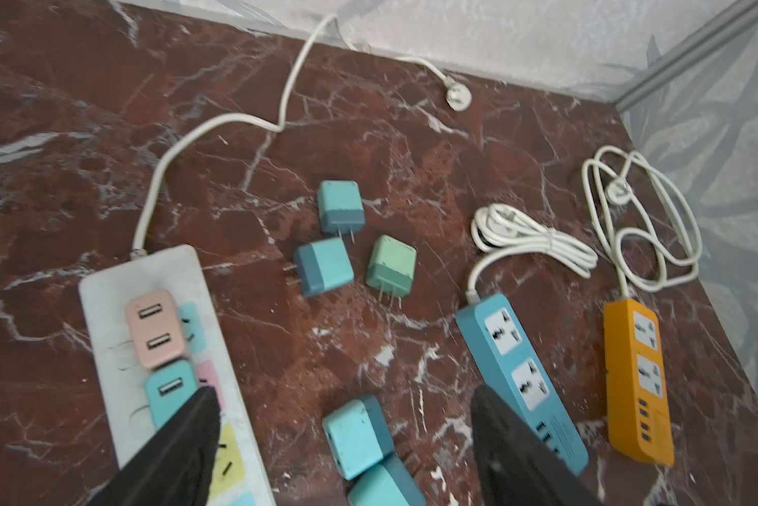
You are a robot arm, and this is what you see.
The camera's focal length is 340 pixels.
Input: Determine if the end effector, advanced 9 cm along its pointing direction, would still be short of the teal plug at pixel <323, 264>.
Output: Yes
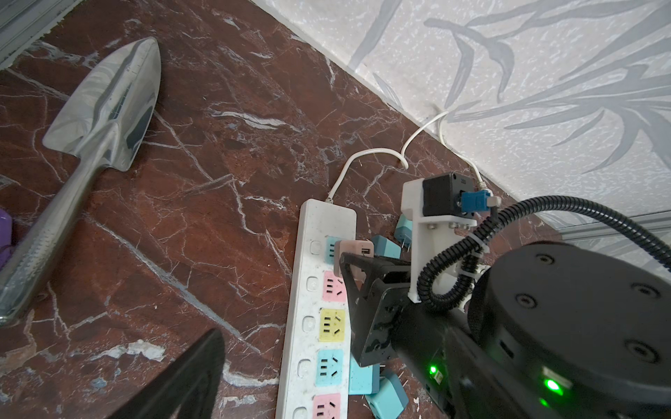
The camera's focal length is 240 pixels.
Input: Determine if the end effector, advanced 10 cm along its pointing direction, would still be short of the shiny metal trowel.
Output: Yes
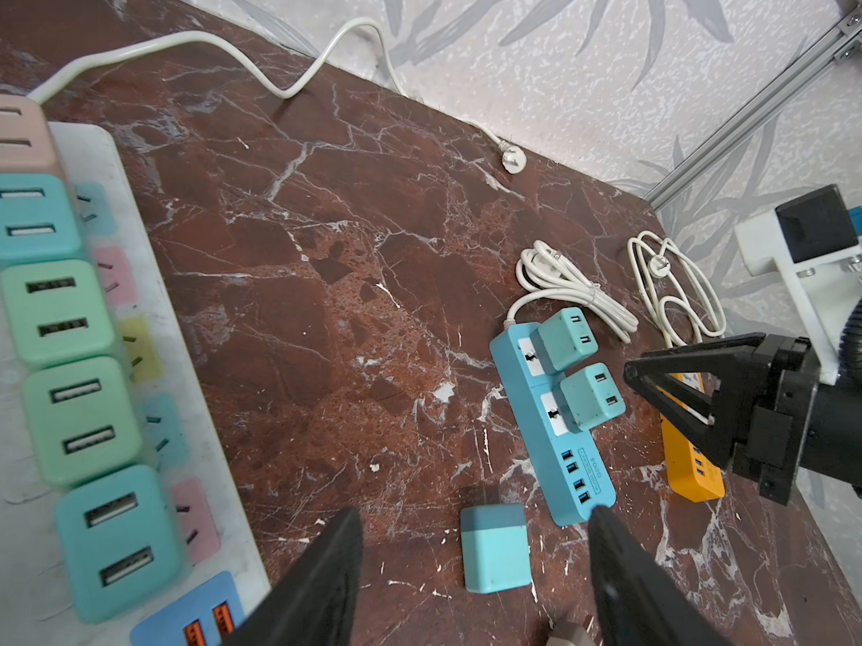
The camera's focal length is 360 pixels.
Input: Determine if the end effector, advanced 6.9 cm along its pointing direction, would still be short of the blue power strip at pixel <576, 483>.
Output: Yes
